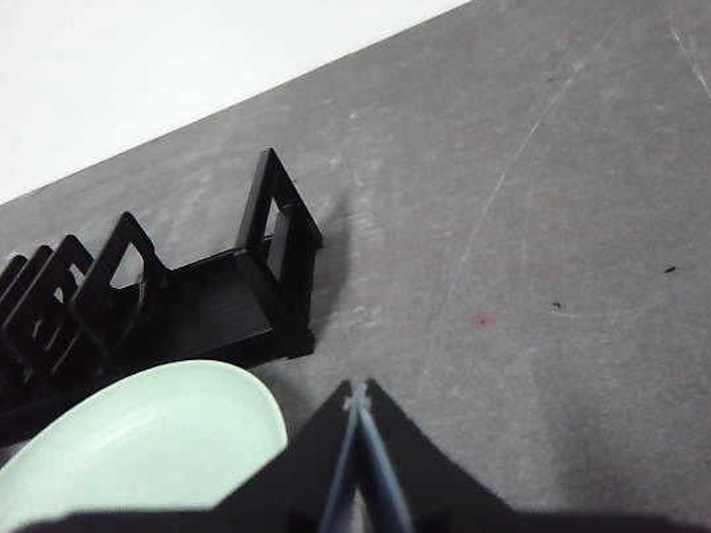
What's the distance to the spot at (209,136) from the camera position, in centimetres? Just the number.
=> 72.6
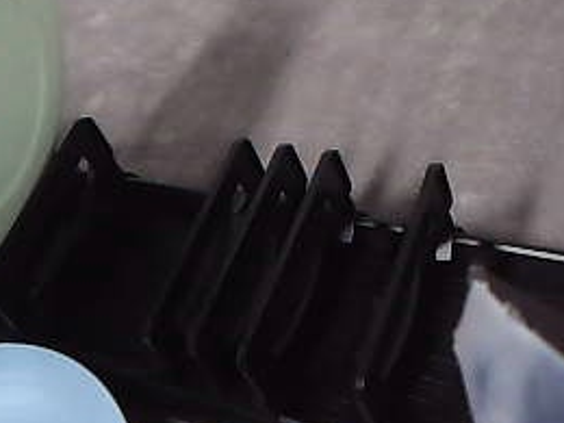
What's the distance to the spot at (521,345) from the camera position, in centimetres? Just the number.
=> 11.6
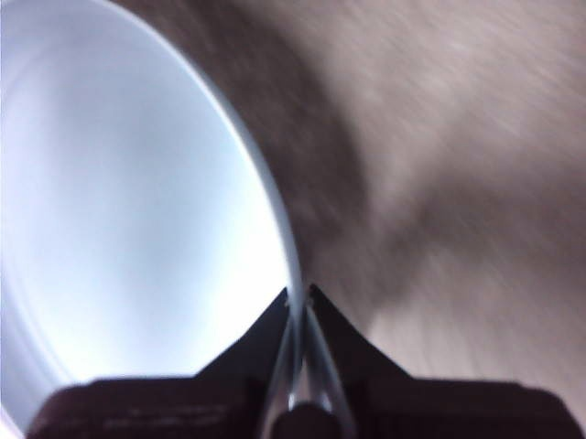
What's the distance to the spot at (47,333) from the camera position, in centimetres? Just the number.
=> 20.4
